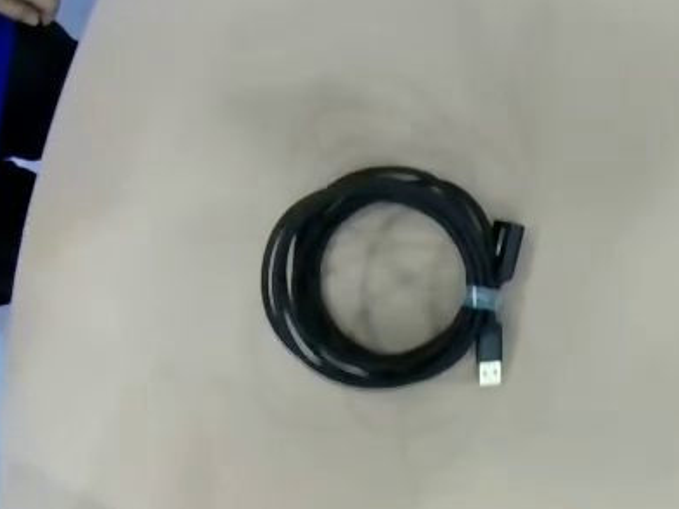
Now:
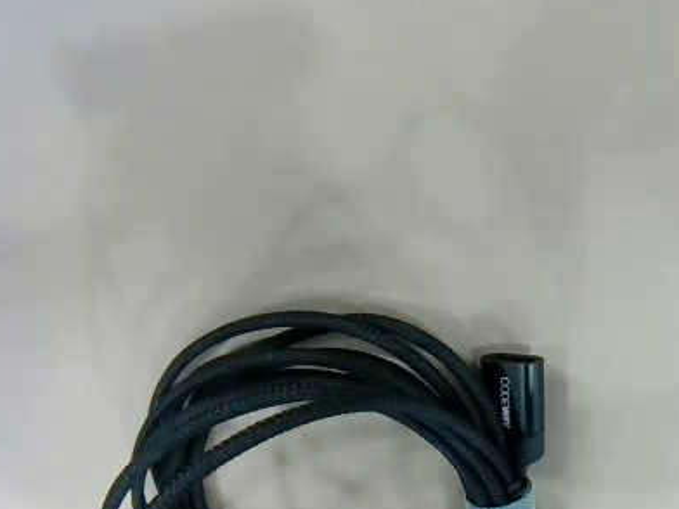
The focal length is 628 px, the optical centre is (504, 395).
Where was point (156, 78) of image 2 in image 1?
[379, 48]
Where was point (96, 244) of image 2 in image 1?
[318, 115]
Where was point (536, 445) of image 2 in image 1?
[508, 268]
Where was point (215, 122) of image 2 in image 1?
[403, 78]
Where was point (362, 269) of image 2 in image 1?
[451, 165]
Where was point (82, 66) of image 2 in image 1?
[341, 28]
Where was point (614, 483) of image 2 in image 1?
[546, 314]
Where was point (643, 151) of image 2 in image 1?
[601, 145]
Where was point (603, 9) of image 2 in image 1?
[599, 75]
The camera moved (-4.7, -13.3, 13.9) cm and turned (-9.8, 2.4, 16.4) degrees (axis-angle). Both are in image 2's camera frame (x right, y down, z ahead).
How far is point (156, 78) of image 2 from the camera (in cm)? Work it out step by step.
In image 1: (379, 48)
Lens distortion: too large to triangulate
Depth ≈ 14.7 cm
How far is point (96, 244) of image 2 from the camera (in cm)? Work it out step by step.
In image 1: (318, 115)
Lens distortion: too large to triangulate
Depth ≈ 16.2 cm
